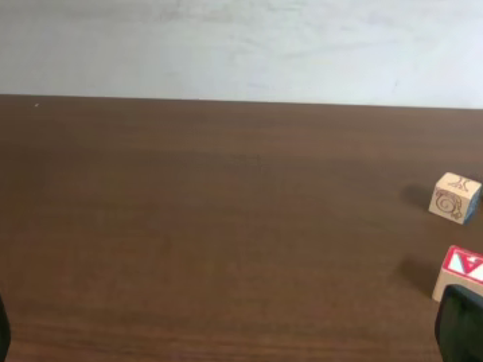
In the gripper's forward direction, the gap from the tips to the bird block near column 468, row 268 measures 0.162 m.
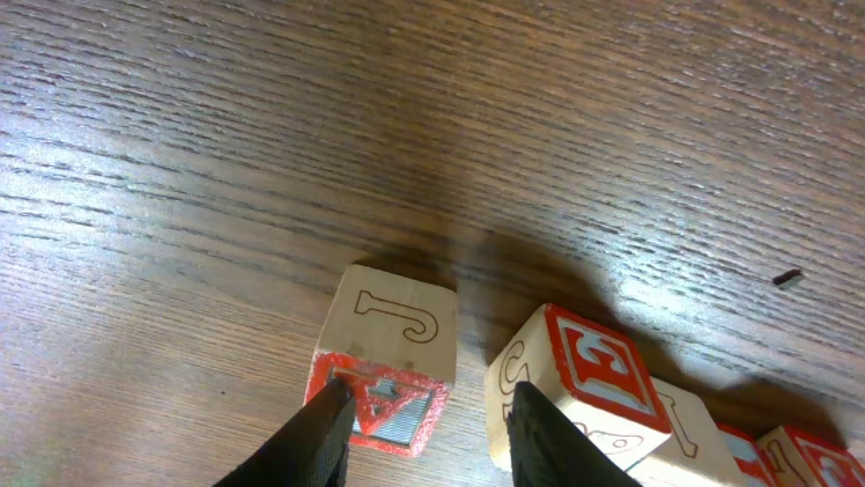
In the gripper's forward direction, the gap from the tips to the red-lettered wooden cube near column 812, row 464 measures 0.015 m.
